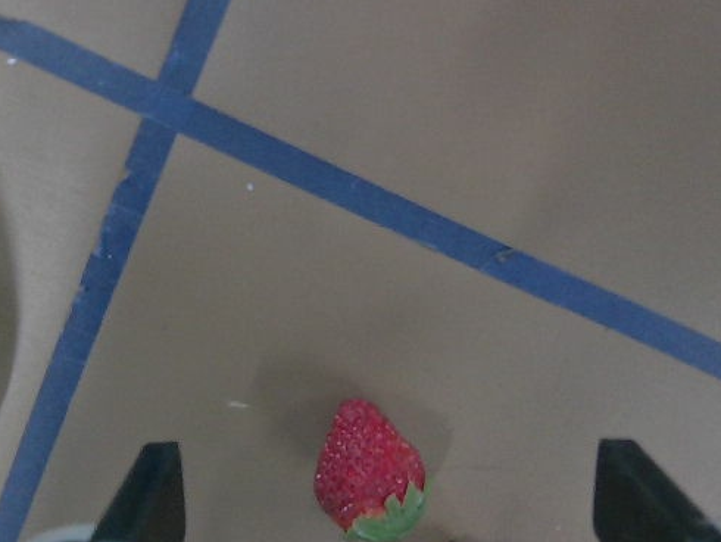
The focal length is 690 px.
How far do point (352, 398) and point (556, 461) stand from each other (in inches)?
2.67

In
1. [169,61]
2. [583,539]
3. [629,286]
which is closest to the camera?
[169,61]

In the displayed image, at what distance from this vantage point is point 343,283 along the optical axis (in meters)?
0.195

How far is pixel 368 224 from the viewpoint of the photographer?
0.625 ft

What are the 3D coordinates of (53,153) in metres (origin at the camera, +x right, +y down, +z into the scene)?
(-0.082, -0.031, 0.182)

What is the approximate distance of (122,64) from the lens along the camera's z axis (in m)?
0.176

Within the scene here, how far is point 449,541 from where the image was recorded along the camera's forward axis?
223 mm

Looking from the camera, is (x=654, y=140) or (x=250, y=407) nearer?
(x=654, y=140)

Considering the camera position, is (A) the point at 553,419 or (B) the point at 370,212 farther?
(A) the point at 553,419

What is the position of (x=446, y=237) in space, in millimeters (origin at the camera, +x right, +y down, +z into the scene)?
(24, -9, 192)

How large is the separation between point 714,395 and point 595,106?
9.6 centimetres

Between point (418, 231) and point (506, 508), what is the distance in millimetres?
96

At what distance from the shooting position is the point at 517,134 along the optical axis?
0.605ft

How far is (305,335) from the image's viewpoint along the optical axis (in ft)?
0.656

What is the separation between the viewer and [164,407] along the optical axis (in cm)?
20.5

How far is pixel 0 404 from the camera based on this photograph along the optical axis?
202 millimetres

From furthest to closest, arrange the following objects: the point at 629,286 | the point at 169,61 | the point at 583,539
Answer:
the point at 583,539
the point at 629,286
the point at 169,61

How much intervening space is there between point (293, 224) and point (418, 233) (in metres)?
0.035

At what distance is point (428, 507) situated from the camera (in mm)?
219

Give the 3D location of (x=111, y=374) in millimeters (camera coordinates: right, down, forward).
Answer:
(-74, 31, 201)

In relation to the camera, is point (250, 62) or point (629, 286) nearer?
point (250, 62)

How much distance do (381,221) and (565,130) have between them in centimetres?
5.4

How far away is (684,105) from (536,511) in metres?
0.129
